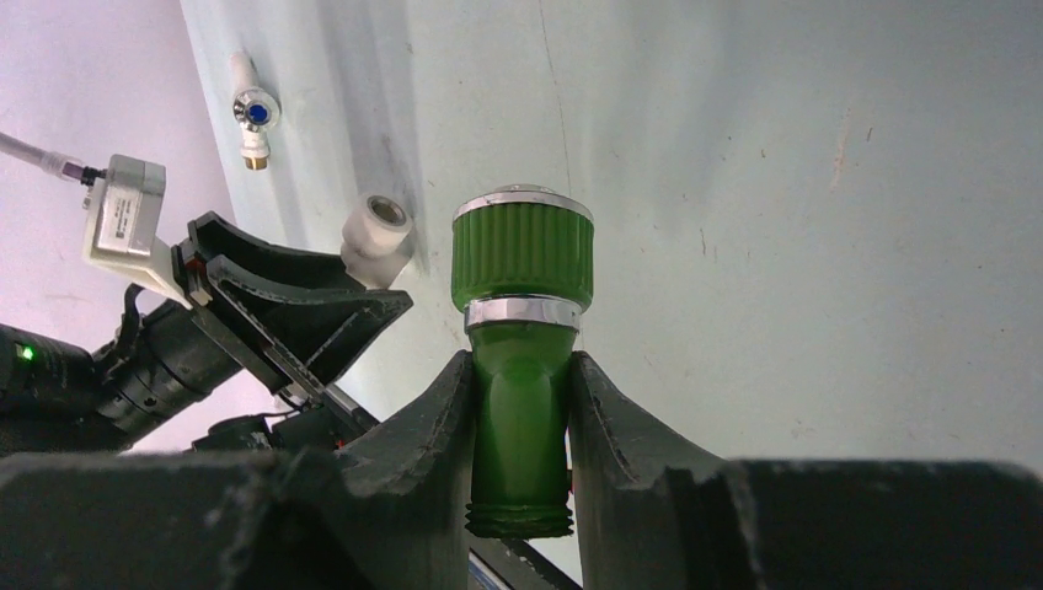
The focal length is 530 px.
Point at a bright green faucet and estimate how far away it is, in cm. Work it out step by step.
Position in the image: (522, 369)
Edge pixels: (517, 538), (524, 187)
Apparent span = sqrt((524 - 517)**2 + (538 - 187)**2) = 351 px
True span ~ 7.8 cm
Depth = focal length * true span / apparent span = 530 * 7.8 / 351 = 11.8 cm
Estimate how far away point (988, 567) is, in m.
0.030
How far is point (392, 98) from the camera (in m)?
0.335
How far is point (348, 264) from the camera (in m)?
0.375
